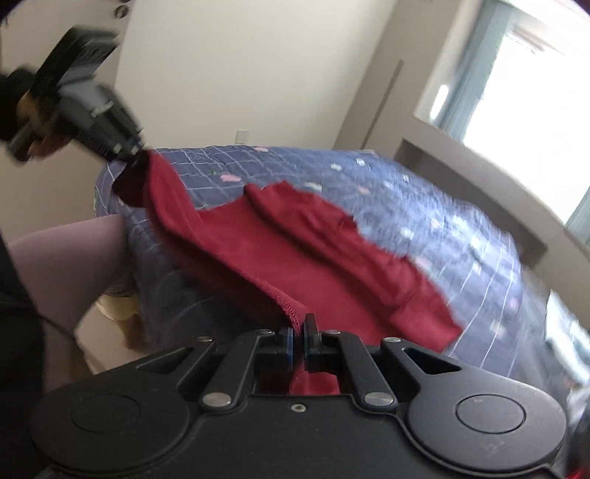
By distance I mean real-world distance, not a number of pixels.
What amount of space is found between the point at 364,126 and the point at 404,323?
2049mm

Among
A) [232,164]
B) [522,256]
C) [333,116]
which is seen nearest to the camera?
[232,164]

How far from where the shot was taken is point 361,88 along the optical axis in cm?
194.1

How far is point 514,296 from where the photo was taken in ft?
2.13

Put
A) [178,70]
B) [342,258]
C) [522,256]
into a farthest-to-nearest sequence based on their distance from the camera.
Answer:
[522,256] → [178,70] → [342,258]

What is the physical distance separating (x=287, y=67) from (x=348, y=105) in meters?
0.78

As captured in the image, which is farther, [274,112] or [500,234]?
[274,112]

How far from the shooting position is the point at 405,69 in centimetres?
165.3

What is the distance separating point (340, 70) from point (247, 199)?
5.887ft

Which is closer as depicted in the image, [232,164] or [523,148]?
[232,164]

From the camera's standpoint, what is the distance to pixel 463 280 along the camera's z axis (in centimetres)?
60.7

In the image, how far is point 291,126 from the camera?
1.83 m

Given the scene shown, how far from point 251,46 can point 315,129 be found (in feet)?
3.06

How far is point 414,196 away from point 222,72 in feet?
3.80

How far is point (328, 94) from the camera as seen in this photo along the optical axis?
1.83 meters

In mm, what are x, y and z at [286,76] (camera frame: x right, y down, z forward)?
(-93, -1121, 1490)

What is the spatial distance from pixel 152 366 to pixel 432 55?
2287mm

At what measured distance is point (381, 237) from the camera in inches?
25.10

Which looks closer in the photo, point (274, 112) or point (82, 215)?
point (82, 215)

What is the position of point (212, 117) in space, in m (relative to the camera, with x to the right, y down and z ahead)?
(-0.500, -0.770, 1.369)

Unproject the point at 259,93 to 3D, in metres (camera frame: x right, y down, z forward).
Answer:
(-0.254, -0.972, 1.460)

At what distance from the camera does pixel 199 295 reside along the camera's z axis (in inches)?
11.92

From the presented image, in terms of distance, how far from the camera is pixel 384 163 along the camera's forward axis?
1.33 metres
